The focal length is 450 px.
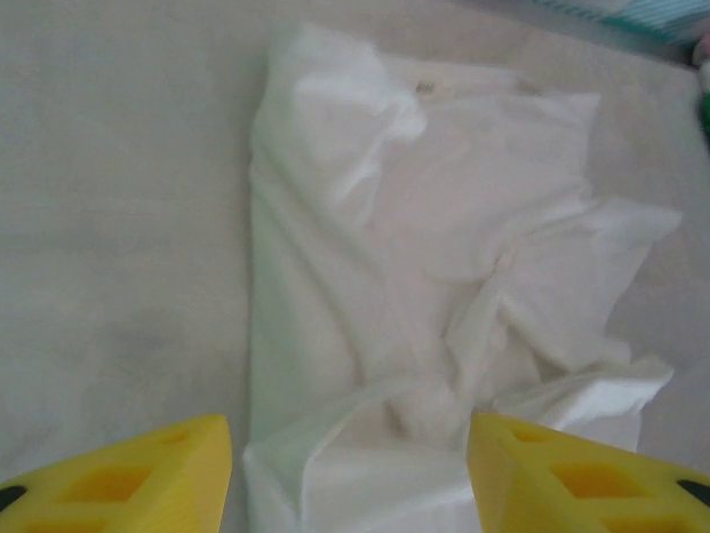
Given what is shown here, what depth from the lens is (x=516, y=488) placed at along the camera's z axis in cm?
7.0

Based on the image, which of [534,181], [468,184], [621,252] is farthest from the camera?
[621,252]

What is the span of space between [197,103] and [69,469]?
181 millimetres

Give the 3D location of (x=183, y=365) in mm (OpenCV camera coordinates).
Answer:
(-74, 43, 192)

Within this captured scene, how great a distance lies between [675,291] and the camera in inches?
13.53

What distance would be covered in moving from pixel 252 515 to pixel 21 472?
0.09m

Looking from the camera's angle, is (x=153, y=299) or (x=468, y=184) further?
(x=468, y=184)

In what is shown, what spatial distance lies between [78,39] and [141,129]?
0.150 ft

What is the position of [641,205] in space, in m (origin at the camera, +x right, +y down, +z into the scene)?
(0.213, -0.045, 0.335)

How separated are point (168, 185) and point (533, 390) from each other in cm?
22.8

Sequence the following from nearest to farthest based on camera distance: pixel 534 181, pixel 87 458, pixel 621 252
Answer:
pixel 87 458, pixel 534 181, pixel 621 252

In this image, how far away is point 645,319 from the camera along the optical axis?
325 millimetres

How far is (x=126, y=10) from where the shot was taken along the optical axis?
7.89 inches

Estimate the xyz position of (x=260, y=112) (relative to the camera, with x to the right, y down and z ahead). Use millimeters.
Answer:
(-44, -71, 206)

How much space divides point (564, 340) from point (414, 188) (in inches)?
5.46

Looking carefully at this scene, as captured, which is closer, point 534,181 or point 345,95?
point 345,95

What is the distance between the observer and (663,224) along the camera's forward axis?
33.0 cm

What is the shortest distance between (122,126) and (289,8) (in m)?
0.11

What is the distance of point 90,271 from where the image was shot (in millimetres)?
182

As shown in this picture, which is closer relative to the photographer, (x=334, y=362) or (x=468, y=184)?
(x=334, y=362)

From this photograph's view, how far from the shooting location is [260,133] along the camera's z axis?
0.21 metres

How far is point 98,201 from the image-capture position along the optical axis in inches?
7.33

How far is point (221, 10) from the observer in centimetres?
22.0
